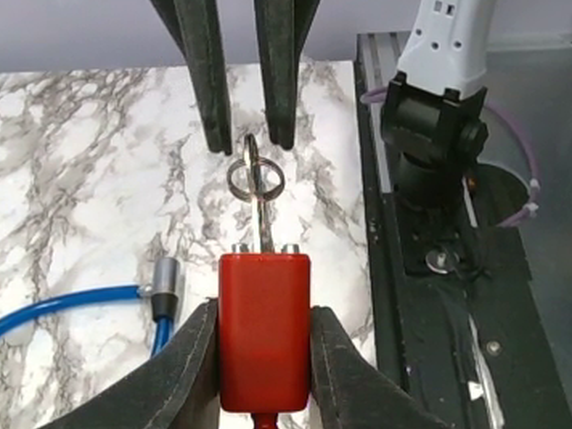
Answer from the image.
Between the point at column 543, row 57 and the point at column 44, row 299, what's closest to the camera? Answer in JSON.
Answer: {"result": "point at column 44, row 299"}
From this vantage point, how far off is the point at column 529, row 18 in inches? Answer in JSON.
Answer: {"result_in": 32.6}
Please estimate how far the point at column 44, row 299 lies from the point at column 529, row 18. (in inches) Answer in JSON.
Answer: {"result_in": 26.9}
